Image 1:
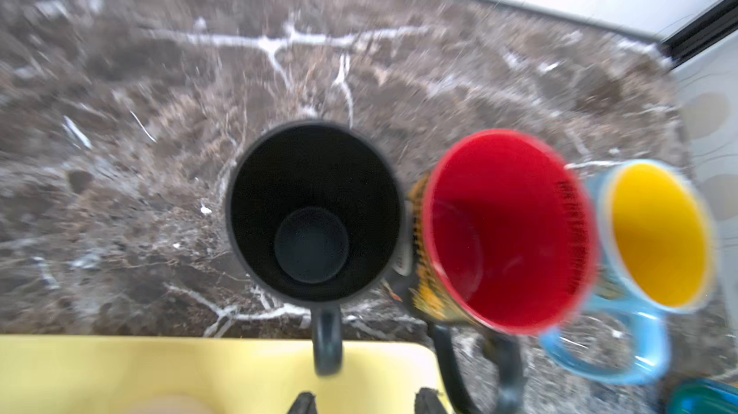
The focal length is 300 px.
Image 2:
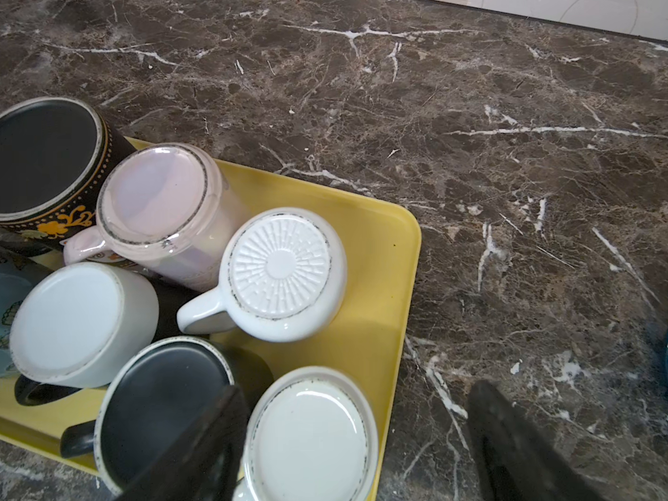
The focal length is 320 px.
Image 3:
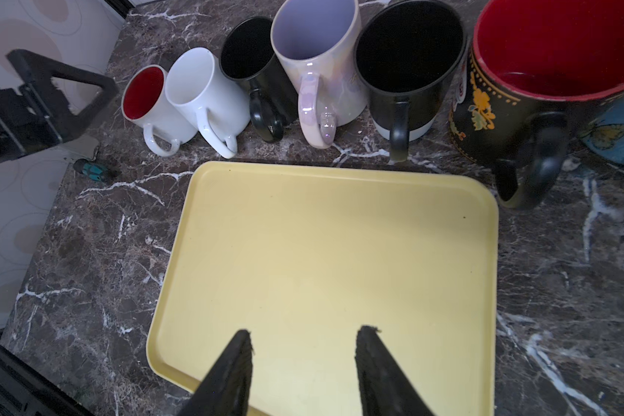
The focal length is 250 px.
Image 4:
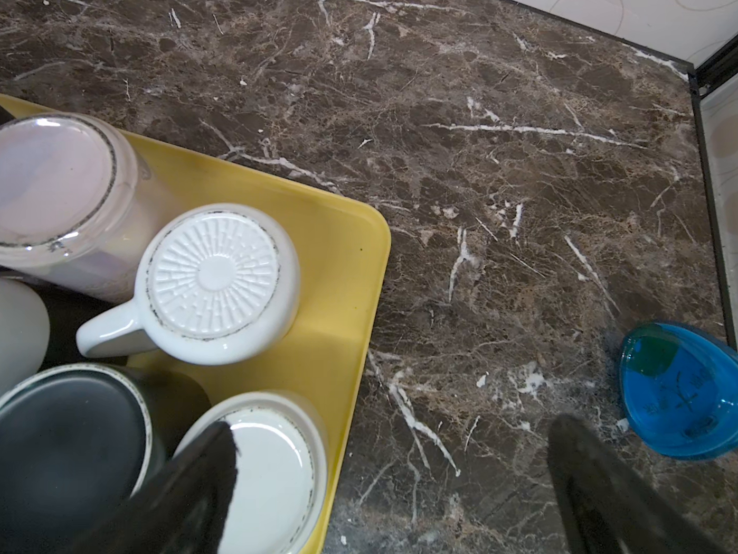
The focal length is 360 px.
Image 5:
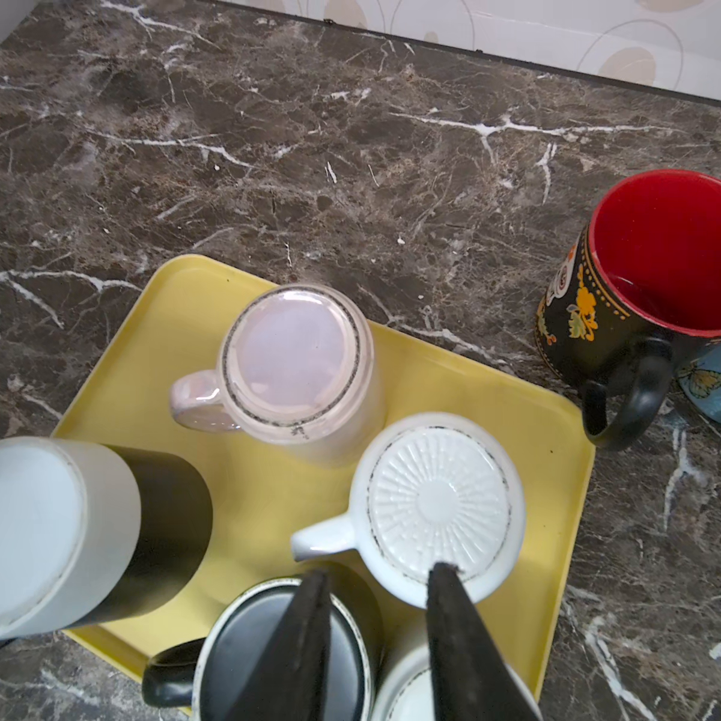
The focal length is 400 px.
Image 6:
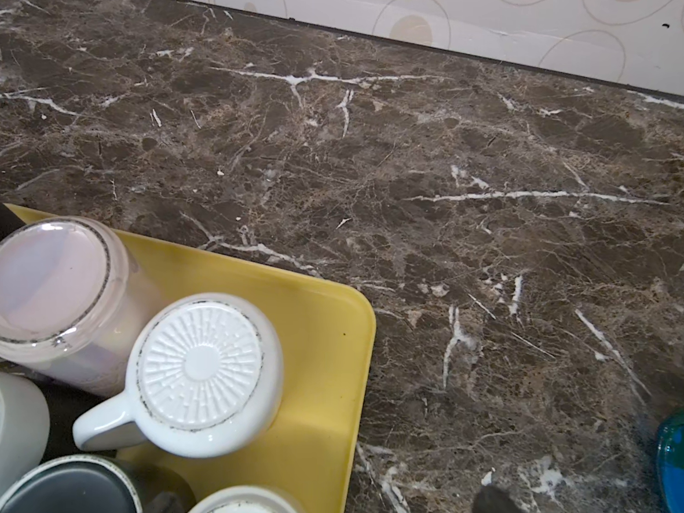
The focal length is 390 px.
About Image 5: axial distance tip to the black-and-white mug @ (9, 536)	49 mm
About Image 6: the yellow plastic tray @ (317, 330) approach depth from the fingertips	217 mm
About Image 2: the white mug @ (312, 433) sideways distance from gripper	25 mm left
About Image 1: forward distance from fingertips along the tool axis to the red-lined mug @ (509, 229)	139 mm
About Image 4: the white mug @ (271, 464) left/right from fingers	63 mm left
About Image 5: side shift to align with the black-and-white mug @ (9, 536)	140 mm left
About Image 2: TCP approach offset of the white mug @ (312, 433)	54 mm
